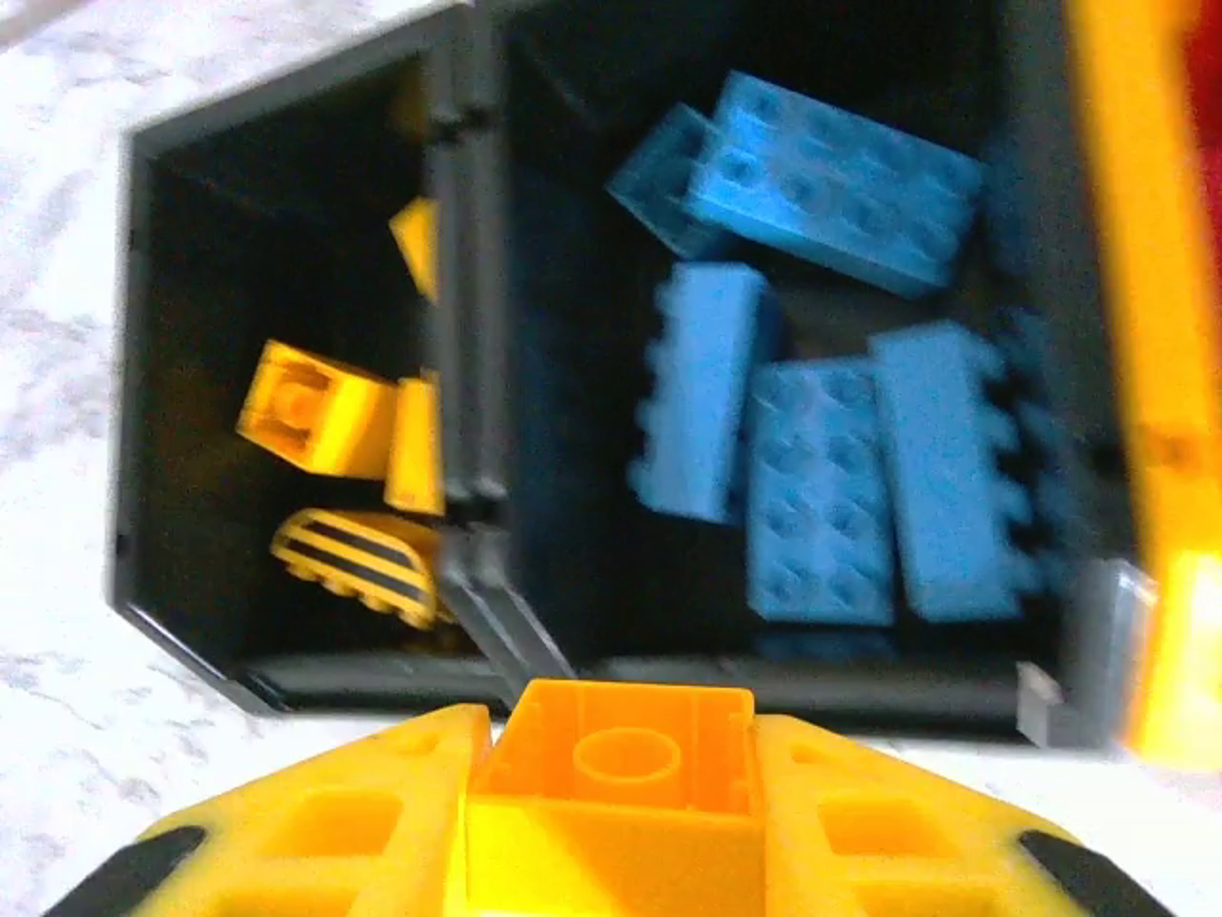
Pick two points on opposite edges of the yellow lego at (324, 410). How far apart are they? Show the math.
True size ≈ 3.4 cm
Endpoints: (305, 468), (340, 363)
Size in the image = sqrt((340 - 305)^2 + (468 - 363)^2) = 111 px
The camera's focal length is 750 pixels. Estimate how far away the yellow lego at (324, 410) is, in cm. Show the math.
Depth = focal length * true size / size in the image = 750 * 3.4 / 111 = 23.0 cm
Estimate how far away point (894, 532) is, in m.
0.18
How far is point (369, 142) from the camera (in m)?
0.22
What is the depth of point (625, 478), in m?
0.20
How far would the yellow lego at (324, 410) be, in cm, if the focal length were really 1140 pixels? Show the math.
Depth = focal length * true size / size in the image = 1140 * 3.4 / 111 = 34.9 cm
